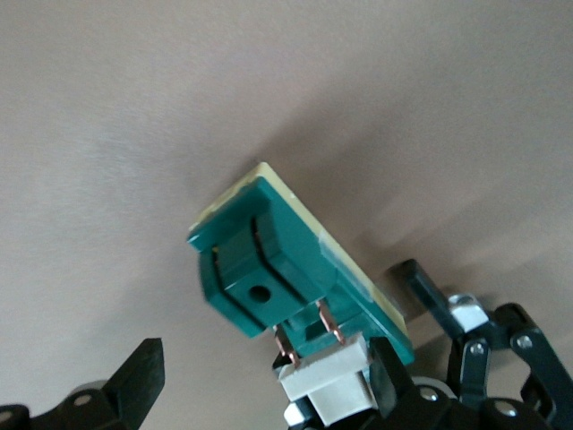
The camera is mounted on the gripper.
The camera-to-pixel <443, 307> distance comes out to 0.15 m.
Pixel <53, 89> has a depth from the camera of 0.14 m.
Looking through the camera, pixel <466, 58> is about 0.13 m away.
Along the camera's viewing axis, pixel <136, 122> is 0.15 m out.
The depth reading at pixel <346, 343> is 0.15 m.
